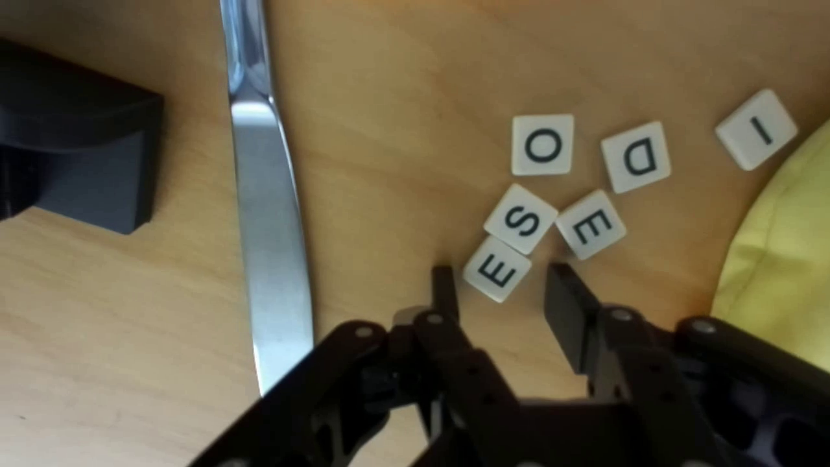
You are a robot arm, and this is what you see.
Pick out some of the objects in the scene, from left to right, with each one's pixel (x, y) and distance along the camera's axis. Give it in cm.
- black plastic object: [82, 144]; 11.3 cm
- silver butter knife: [272, 233]; 15.7 cm
- white letter tile: [495, 269]; 16.4 cm
- white letter tile: [521, 218]; 15.8 cm
- white letter tile: [542, 144]; 15.0 cm
- white letter tile: [591, 224]; 15.9 cm
- white letter tile: [637, 157]; 15.2 cm
- white letter tile: [762, 126]; 14.9 cm
- yellow cloth: [774, 285]; 15.2 cm

